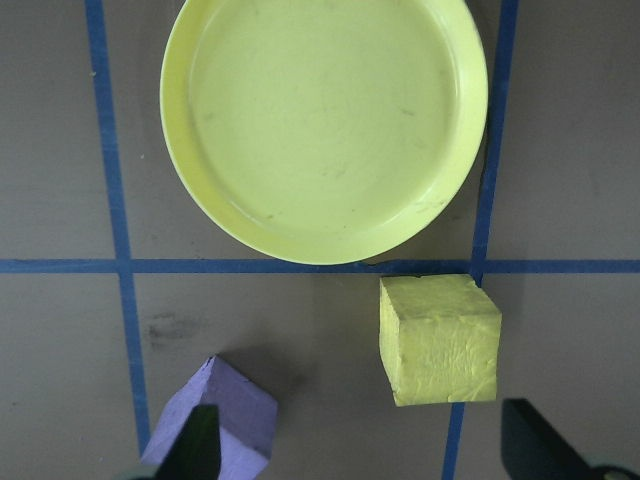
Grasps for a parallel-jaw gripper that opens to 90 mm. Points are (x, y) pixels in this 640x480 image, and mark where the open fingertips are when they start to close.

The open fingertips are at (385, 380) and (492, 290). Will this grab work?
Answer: Yes

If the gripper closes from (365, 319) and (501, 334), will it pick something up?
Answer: Yes

